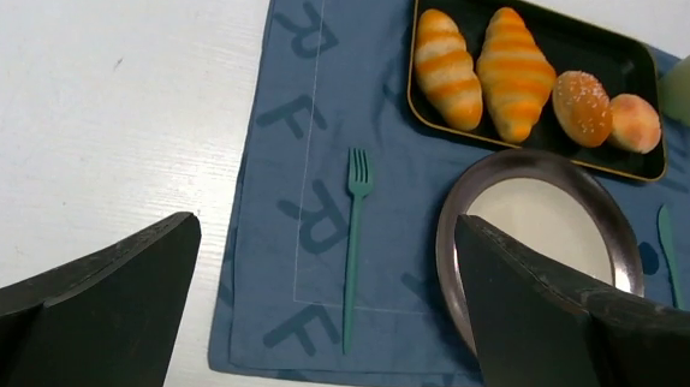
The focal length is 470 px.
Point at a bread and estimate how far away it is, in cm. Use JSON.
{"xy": [517, 77], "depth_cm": 45.8}
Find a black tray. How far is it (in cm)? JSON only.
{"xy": [571, 43], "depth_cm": 55.2}
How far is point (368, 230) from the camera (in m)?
0.42
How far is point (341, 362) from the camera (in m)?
0.38
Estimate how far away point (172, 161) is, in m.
0.39
